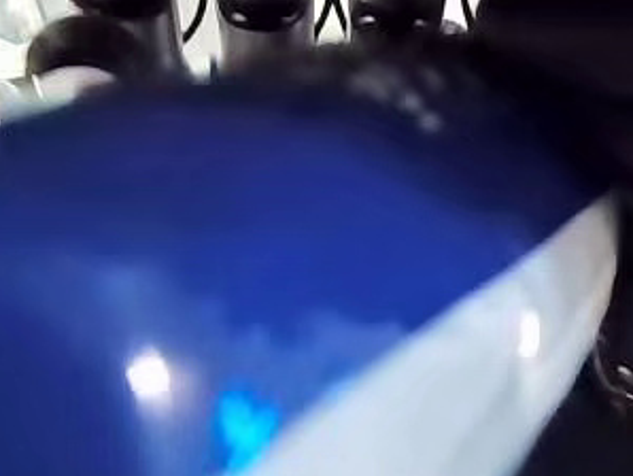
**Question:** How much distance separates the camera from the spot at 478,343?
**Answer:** Maybe 6.4 cm.

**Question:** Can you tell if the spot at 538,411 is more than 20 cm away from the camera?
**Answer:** No

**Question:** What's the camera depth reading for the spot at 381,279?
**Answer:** It's roughly 6.0 cm from the lens.

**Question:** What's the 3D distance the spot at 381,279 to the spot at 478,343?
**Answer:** It's about 1.3 cm.

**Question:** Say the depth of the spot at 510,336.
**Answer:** It's about 6.4 cm away.

